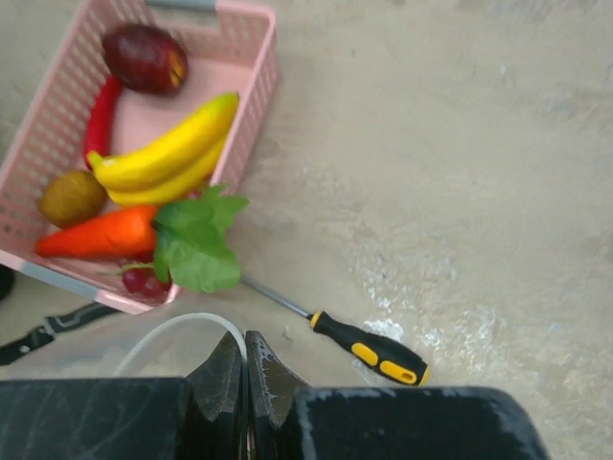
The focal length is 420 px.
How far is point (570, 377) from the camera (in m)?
0.331
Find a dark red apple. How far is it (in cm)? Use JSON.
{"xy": [146, 57], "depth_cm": 41.3}
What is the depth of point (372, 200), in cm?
39.9
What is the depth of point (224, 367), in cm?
10.0
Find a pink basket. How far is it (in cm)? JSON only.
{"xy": [230, 47], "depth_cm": 43.4}
